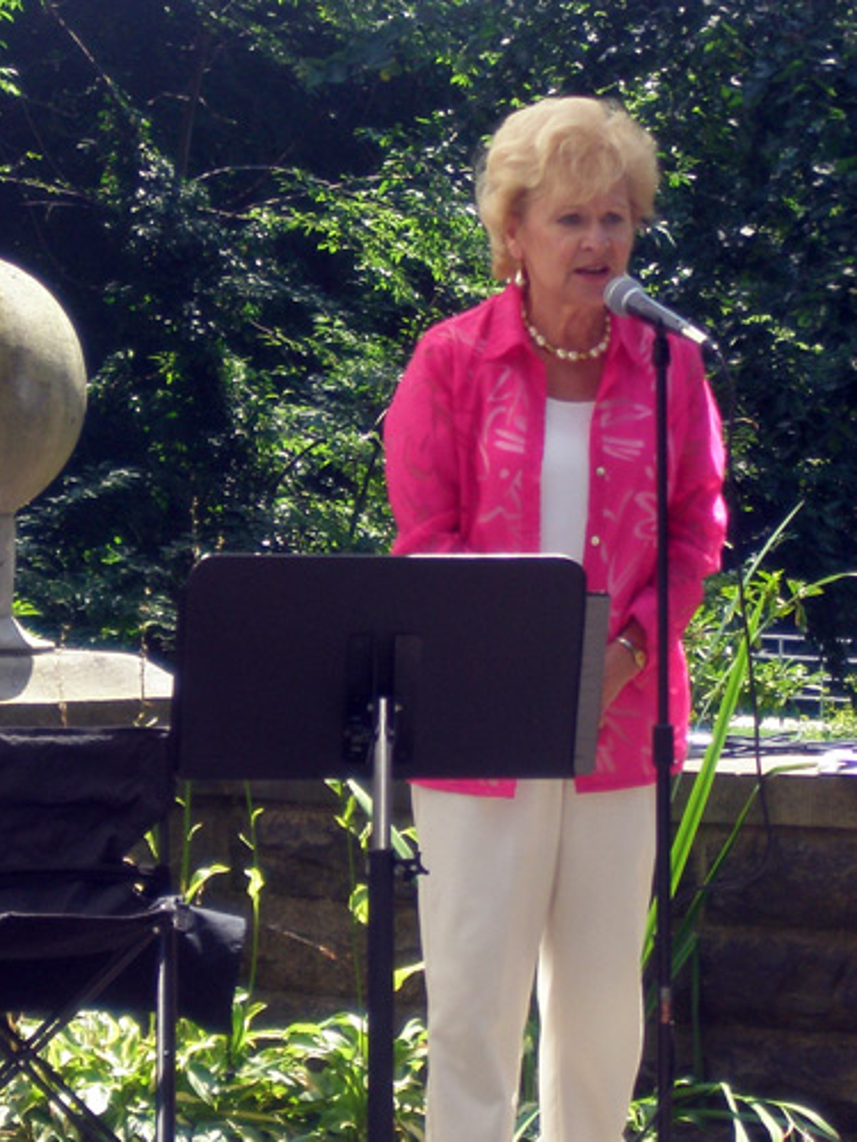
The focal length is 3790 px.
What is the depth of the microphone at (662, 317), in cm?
554.2
